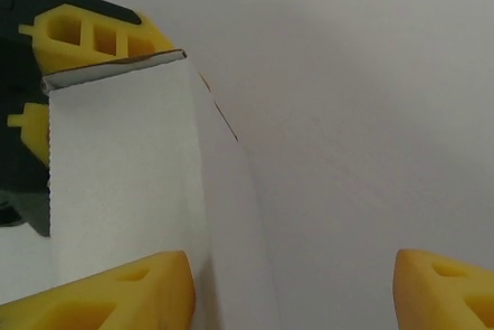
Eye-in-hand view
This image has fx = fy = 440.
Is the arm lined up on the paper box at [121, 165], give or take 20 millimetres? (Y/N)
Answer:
N
